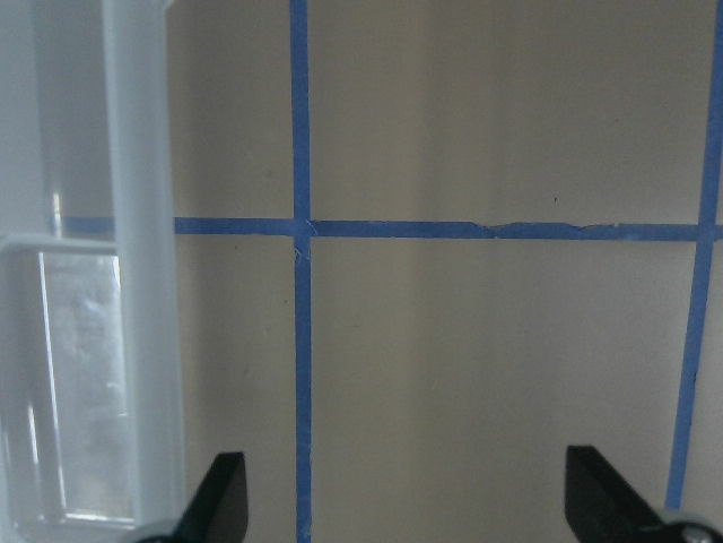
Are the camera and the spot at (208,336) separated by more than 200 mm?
Yes.
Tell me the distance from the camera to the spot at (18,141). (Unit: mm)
Around 314 mm.
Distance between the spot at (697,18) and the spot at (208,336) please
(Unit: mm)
Approximately 337 mm.
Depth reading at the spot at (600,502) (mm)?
Its depth is about 124 mm.
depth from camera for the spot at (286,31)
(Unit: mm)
About 297 mm from the camera.
